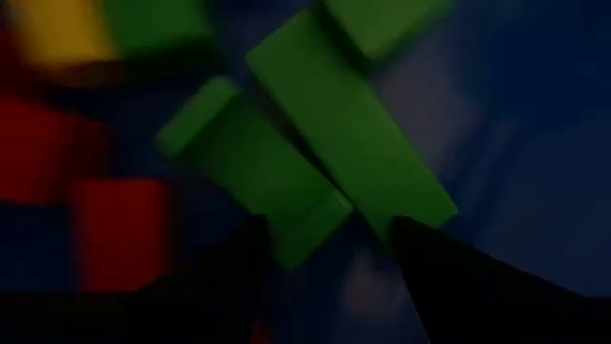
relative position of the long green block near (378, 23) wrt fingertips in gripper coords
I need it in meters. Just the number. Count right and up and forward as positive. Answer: [+0.010, +0.066, -0.002]
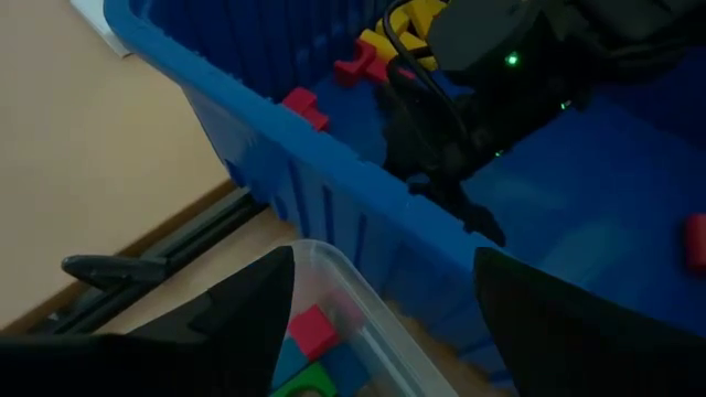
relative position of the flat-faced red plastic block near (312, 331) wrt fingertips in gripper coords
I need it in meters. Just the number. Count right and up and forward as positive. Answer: [-0.045, -0.140, +0.136]
